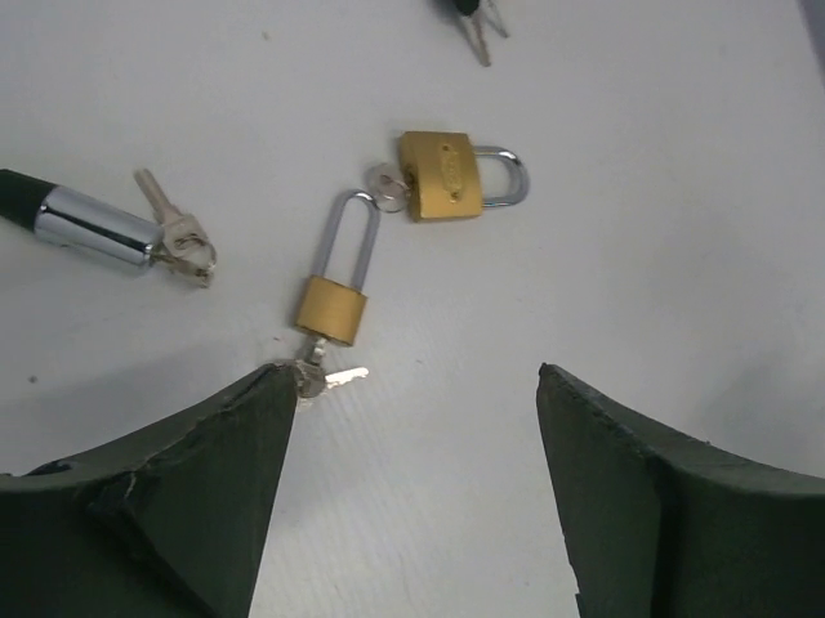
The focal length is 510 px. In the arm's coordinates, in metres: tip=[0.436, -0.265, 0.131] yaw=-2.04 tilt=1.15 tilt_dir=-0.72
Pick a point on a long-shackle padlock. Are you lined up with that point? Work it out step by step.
Long-shackle padlock: at (333, 309)
Spot straight below the gripper: (310, 389)
Gap right in the picture ≈ 0.005 m
Gap up in the picture ≈ 0.036 m
Picture right, in the arm's axes = (cos(yaw), sin(yaw)) = (cos(-2.04), sin(-2.04)) = (-0.452, -0.892)
Picture up, in the arm's axes = (-sin(yaw), cos(yaw)) = (0.892, -0.452)
Move = gap right × picture right + gap up × picture up = 0.005 × (-0.452, -0.892) + 0.036 × (0.892, -0.452) = (0.030, -0.021) m
Target = tip + move = (0.436, -0.265) + (0.030, -0.021) = (0.466, -0.286) m
Length of the move = √(0.030² + (-0.021)²) = 0.037 m
Lined up (within 0.02 m)? 0.037 ≥ 0.02, so no
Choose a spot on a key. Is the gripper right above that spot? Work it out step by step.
Key: at (315, 374)
Spot straight below the gripper: (310, 389)
Gap right in the picture ≈ 0.001 m
Gap up in the picture ≈ 0.007 m
Picture right, in the arm's axes = (cos(yaw), sin(yaw)) = (cos(-2.04), sin(-2.04)) = (-0.452, -0.892)
Picture up, in the arm's axes = (-sin(yaw), cos(yaw)) = (0.892, -0.452)
Move = gap right × picture right + gap up × picture up = 0.001 × (-0.452, -0.892) + 0.007 × (0.892, -0.452) = (0.006, -0.004) m
Target = tip + move = (0.436, -0.265) + (0.006, -0.004) = (0.442, -0.269) m
Length of the move = √(0.006² + (-0.004)²) = 0.007 m
Lined up (within 0.02 m)? 0.007 < 0.02, so yes
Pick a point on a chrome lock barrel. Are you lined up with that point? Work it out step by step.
Chrome lock barrel: at (97, 228)
Spot straight below the gripper: (310, 389)
Gap right in the picture ≈ -0.092 m
Gap up in the picture ≈ 0.057 m
Picture right, in the arm's axes = (cos(yaw), sin(yaw)) = (cos(-2.04), sin(-2.04)) = (-0.452, -0.892)
Picture up, in the arm's axes = (-sin(yaw), cos(yaw)) = (0.892, -0.452)
Move = gap right × picture right + gap up × picture up = -0.092 × (-0.452, -0.892) + 0.057 × (0.892, -0.452) = (0.092, 0.056) m
Target = tip + move = (0.436, -0.265) + (0.092, 0.056) = (0.528, -0.209) m
Length of the move = √(0.092² + 0.056²) = 0.108 m
Lined up (within 0.02 m)? 0.108 ≥ 0.02, so no
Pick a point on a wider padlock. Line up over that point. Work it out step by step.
Wider padlock: at (441, 177)
Spot straight below the gripper: (310, 389)
Gap right in the picture ≈ 0.058 m
Gap up in the picture ≈ 0.113 m
Picture right, in the arm's axes = (cos(yaw), sin(yaw)) = (cos(-2.04), sin(-2.04)) = (-0.452, -0.892)
Picture up, in the arm's axes = (-sin(yaw), cos(yaw)) = (0.892, -0.452)
Move = gap right × picture right + gap up × picture up = 0.058 × (-0.452, -0.892) + 0.113 × (0.892, -0.452) = (0.075, -0.103) m
Target = tip + move = (0.436, -0.265) + (0.075, -0.103) = (0.511, -0.368) m
Length of the move = √(0.075² + (-0.103)²) = 0.127 m
Lined up already (within 0.02 m)? 0.127 ≥ 0.02, so no
